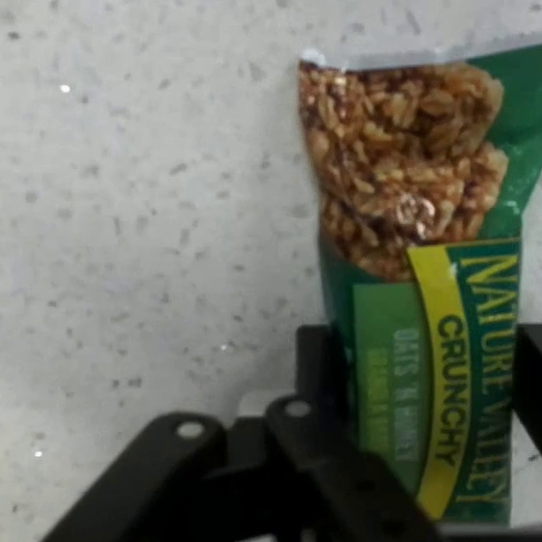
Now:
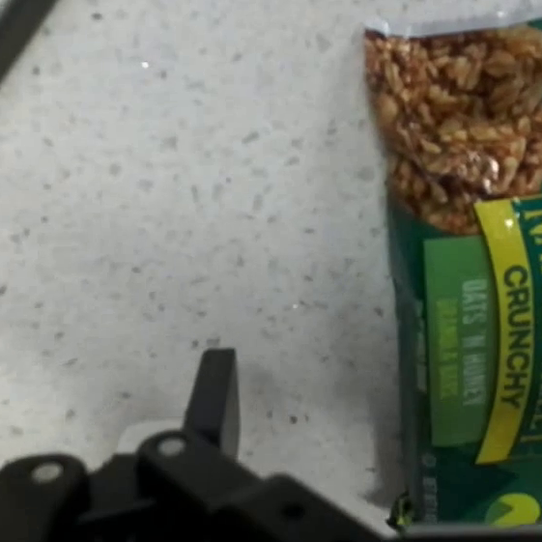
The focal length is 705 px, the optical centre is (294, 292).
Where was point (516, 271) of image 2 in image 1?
[451, 322]
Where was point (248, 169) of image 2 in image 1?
[175, 202]
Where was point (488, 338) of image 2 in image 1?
[421, 391]
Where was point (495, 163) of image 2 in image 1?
[430, 207]
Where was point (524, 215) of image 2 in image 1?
[460, 263]
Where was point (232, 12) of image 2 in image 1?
[158, 36]
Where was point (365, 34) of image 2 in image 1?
[300, 65]
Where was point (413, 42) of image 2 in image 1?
[350, 75]
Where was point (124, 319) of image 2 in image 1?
[40, 355]
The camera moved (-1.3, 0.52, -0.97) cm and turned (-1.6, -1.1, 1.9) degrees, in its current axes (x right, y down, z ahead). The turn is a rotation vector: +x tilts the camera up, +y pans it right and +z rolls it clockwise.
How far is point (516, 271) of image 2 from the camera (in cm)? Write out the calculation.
Match in image 1: (451, 322)
Lens distortion: small
Corrected for the turn = (451, 322) rotated by (1.6, 1.1, -1.9) degrees = (466, 297)
Shift in x = 466 − 516 = -50 px
Pixels from centre = 466 − 294 = 172 px
Depth = (focal length × move right − pixels from centre × move ahead) / shift = (705 × (-1.3) − 172 × (-0.97)) / (-50) = (-916.5 − (-166.84)) / (-50) = -749.66 / (-50) = 15.0 cm
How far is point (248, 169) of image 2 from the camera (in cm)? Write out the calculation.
Match in image 1: (175, 202)
Lens distortion: small
Corrected for the turn = (175, 202) rotated by (1.6, 1.1, -1.9) degrees = (185, 186)
Shift in x = 185 − 248 = -63 px
Pixels from centre = 185 − 294 = -109 px
Depth = (focal length × move right − pixels from centre × move ahead) / shift = (705 × (-1.3) − (-109) × (-0.97)) / (-63) = (-916.5 − 105.73) / (-63) = -1022.23 / (-63) = 16.2 cm
